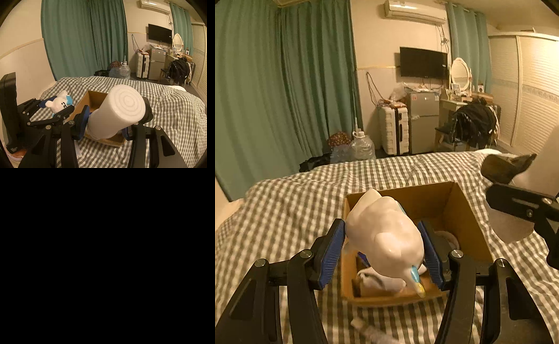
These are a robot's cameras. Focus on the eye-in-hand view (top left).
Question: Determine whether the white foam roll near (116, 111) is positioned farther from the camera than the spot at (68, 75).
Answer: no

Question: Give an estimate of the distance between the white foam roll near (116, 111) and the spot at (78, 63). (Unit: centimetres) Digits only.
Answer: 148.2

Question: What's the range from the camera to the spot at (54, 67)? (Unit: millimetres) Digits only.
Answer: 860

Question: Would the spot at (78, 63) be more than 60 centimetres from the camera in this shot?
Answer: yes

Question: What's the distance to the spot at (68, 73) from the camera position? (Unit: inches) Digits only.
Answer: 46.5

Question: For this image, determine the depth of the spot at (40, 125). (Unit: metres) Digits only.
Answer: 0.088

